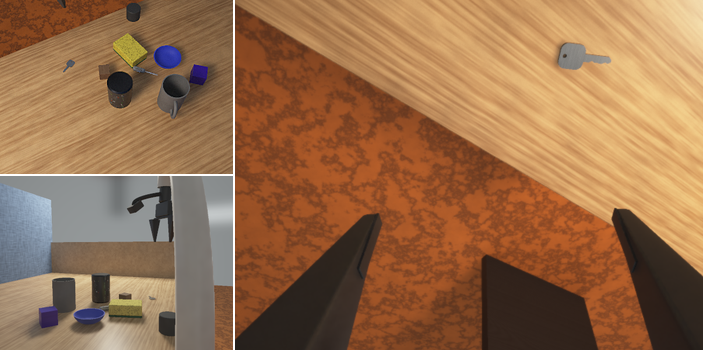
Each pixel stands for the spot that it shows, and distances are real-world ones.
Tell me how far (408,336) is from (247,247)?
0.989 meters

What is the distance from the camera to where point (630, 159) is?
1.333 feet

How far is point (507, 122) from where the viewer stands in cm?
38.2

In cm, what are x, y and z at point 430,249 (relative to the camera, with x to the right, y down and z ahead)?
(-17.2, 34.5, 162.8)

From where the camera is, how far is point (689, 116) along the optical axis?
1.214 feet

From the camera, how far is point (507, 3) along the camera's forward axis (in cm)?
31.2

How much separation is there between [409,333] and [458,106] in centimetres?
199.0

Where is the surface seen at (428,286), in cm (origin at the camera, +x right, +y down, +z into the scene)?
(-20.1, 57.2, 179.6)

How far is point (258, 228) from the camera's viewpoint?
1.564 m

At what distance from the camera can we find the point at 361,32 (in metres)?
0.333

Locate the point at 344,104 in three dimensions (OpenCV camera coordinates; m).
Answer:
(-0.410, -0.236, 1.207)

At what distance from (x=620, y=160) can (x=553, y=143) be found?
0.088 metres

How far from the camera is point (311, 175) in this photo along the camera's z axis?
1387mm

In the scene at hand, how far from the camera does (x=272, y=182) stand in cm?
141.1

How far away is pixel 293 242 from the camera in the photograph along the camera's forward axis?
1.613 m

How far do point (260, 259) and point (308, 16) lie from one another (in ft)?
5.442
